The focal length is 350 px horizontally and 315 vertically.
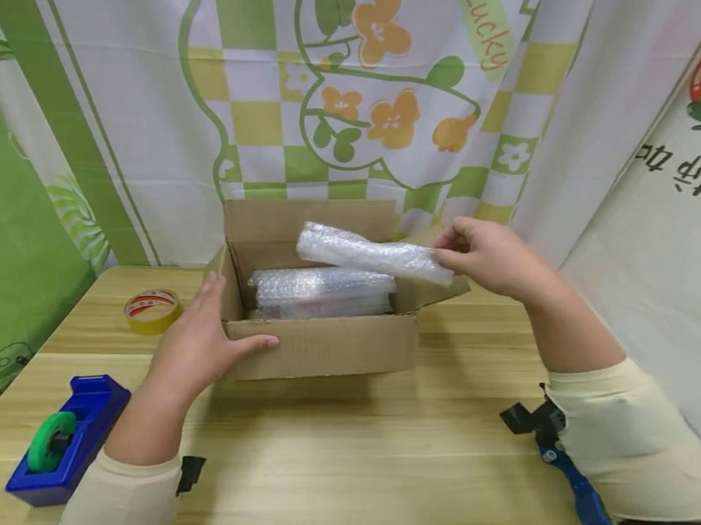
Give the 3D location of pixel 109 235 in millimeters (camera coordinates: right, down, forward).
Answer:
(-486, -61, 712)

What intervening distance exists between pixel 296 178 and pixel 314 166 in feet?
0.142

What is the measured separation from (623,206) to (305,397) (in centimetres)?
69.9

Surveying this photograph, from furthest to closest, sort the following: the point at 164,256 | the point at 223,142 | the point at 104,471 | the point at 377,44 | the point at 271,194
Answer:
the point at 164,256
the point at 271,194
the point at 223,142
the point at 377,44
the point at 104,471

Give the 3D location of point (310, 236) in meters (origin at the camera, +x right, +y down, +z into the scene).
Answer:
(-0.049, -0.036, 0.437)

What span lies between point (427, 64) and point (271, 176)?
305 mm

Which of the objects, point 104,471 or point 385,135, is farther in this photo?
point 385,135

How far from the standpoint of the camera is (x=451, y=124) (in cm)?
54.4

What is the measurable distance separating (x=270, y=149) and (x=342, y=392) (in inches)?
17.57

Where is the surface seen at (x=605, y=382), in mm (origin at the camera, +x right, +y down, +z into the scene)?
(211, 111, 292)

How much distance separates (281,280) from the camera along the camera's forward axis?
550mm

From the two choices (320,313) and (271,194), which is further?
(271,194)

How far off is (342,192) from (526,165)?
32.3 centimetres

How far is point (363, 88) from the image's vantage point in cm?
51.4

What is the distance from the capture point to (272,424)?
19.73 inches

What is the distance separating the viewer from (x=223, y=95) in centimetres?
50.5

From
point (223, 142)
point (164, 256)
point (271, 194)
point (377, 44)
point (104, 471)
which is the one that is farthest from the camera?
point (164, 256)

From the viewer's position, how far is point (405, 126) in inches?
22.18

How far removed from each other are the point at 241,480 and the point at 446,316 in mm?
446

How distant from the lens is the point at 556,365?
0.325 meters

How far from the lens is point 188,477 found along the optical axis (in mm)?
366

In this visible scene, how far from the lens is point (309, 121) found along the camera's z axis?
0.548 metres
